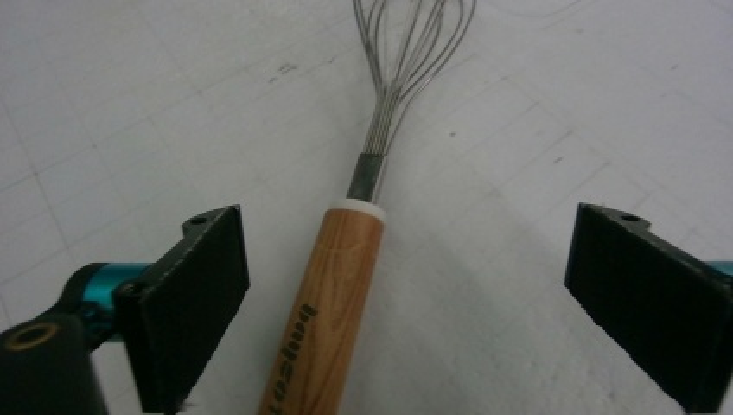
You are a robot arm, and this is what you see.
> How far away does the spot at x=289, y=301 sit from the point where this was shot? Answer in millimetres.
Around 127mm.
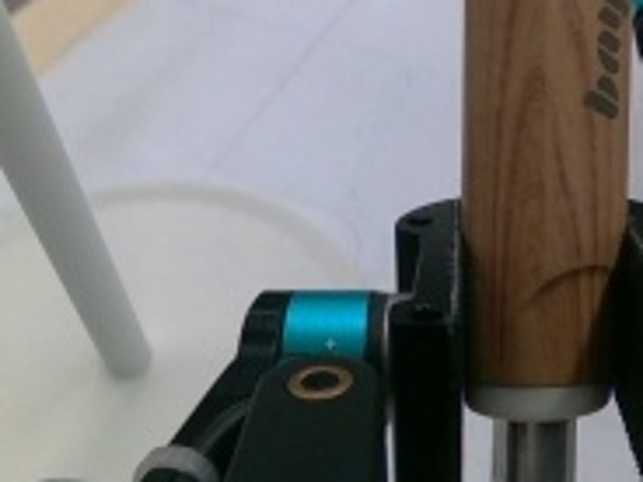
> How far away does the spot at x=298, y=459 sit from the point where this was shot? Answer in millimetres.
Around 62mm.
